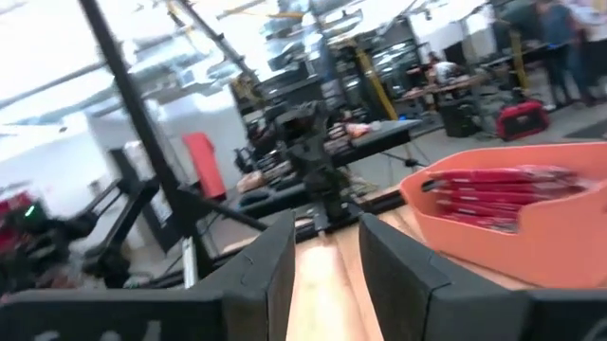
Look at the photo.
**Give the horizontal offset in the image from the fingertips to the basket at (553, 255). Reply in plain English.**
It comes to 253mm to the right.

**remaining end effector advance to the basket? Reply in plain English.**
Still 173mm.

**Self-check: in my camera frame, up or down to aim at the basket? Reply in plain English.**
Down, in the camera frame.

